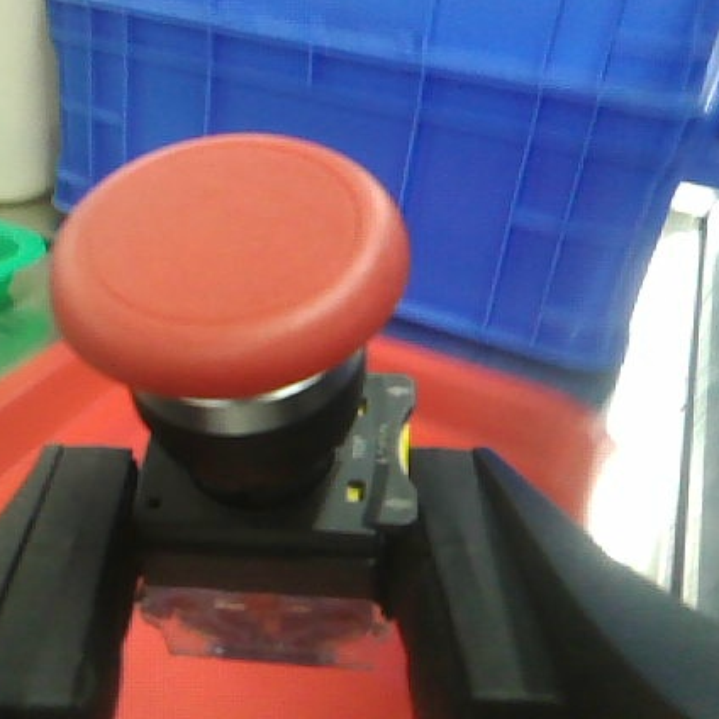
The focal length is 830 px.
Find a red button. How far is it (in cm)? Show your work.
Pixel: (228, 268)
Endpoints: (53, 266), (407, 266)
Size in pixels = 407 - 53 = 354 px
Real size ≈ 3.7 cm
Distance = focal length · real size / size in pixels = 830 · 3.7 / 354 = 8.7 cm
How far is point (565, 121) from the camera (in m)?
0.442
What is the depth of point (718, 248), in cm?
63.6
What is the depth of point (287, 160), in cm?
9.4
